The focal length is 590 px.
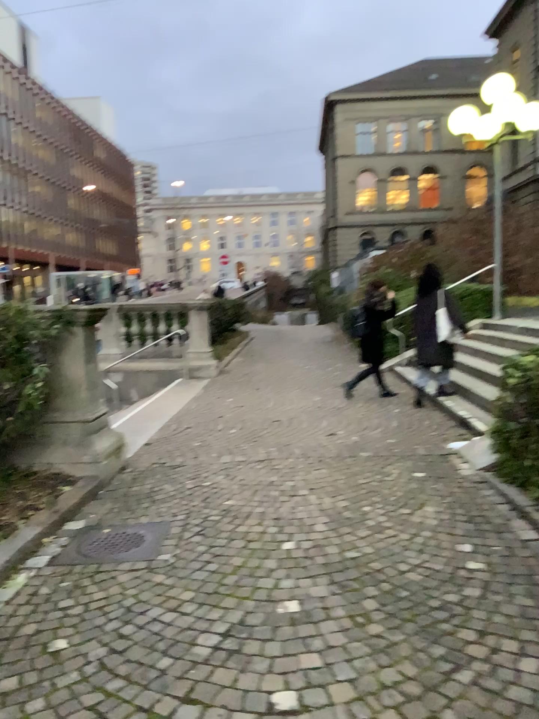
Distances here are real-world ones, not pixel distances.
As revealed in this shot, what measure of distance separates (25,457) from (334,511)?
2561 mm

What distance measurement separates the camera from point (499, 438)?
14.4 feet

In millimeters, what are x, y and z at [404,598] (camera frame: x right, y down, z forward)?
(638, 1156, 2754)

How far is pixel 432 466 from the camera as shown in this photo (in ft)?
15.8

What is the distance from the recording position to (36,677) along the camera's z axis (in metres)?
2.30

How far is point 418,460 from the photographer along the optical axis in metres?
4.98

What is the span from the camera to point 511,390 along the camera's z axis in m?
4.50

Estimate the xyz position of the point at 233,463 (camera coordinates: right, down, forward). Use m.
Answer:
(-0.30, 0.95, 4.98)

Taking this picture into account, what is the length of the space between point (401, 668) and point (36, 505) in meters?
2.94

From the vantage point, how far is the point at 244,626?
8.50 feet

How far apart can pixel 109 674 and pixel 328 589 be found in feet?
3.58

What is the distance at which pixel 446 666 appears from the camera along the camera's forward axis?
2.23 metres

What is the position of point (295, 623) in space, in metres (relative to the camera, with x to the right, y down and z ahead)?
(0.12, 1.20, 2.59)

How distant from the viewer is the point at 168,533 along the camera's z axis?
3643 millimetres

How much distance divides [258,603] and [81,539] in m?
1.39

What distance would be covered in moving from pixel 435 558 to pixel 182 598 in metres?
1.34

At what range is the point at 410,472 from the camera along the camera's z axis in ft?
15.4
